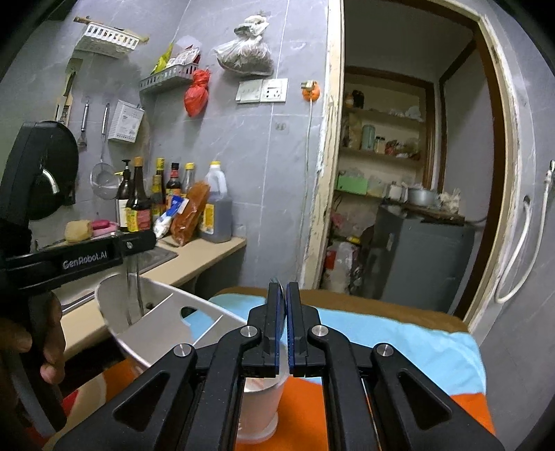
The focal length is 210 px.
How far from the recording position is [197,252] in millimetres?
572

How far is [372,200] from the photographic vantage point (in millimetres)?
1775

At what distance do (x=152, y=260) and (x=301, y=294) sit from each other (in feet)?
1.268

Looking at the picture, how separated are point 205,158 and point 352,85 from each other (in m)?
1.711

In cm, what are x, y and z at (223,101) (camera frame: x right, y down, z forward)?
(-19.6, -46.7, 63.2)

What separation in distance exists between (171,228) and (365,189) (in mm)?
1498

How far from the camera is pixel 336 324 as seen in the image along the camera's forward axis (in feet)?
1.028

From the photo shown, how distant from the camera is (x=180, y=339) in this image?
17.3cm

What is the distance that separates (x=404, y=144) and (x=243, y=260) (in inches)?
69.64

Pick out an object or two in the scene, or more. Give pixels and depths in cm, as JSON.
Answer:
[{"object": "blue-and-orange cloth", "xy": [399, 340], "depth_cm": 27.4}]

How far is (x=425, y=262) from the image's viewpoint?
88.0cm

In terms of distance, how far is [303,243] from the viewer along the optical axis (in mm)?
675

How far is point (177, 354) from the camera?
6.1 centimetres

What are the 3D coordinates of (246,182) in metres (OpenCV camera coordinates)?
(-0.108, -0.168, 0.681)

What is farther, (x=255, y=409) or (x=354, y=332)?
(x=354, y=332)

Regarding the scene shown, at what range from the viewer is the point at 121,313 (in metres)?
0.152

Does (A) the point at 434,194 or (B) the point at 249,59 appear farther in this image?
(A) the point at 434,194

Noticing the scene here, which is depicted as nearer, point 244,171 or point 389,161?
point 244,171
